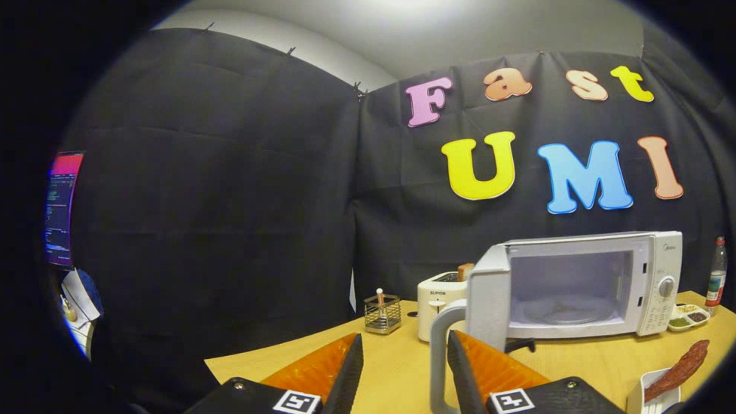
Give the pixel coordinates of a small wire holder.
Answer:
[382, 313]

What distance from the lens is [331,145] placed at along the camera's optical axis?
119.1cm

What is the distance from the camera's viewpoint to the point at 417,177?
1.09 meters

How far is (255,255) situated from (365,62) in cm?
256.9

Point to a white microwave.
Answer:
[654,281]

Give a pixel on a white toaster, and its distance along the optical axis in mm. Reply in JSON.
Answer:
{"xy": [438, 295], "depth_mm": 466}

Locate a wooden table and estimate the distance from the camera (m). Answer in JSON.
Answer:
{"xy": [401, 409], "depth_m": 0.239}

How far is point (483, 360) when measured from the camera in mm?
88

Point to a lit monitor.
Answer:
(61, 210)

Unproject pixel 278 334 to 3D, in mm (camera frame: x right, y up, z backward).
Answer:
(-387, -561, -824)

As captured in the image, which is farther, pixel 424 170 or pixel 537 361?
pixel 424 170

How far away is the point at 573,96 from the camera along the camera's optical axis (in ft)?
2.27

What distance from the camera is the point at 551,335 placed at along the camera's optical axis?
33.0 centimetres

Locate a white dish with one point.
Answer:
(645, 402)

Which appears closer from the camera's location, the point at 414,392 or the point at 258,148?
the point at 414,392

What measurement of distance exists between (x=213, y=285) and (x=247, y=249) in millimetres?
207

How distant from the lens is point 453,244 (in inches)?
36.39

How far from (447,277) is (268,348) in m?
0.51

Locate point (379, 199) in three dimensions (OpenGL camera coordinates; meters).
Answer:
(0.052, 0.042, -1.180)

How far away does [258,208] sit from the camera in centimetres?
90.3

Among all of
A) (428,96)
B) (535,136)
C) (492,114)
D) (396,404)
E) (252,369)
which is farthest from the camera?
(428,96)

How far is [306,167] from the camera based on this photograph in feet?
3.55

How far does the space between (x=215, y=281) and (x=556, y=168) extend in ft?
4.38
